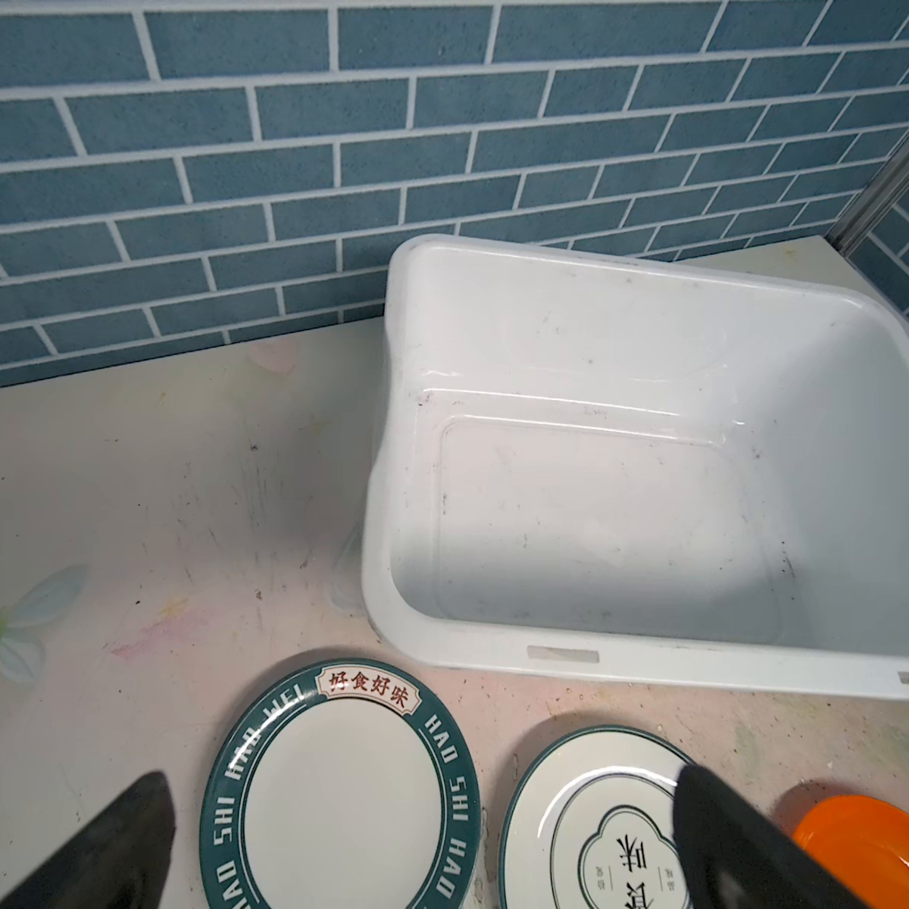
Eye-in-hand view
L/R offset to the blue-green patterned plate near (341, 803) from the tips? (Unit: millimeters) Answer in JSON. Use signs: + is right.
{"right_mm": -50}

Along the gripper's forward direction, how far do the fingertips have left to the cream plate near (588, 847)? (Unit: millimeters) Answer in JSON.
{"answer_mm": 150}

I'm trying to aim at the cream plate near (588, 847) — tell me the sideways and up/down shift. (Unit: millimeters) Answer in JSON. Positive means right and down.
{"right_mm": 120, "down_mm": 271}

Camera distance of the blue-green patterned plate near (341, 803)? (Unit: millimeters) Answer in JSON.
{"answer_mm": 345}

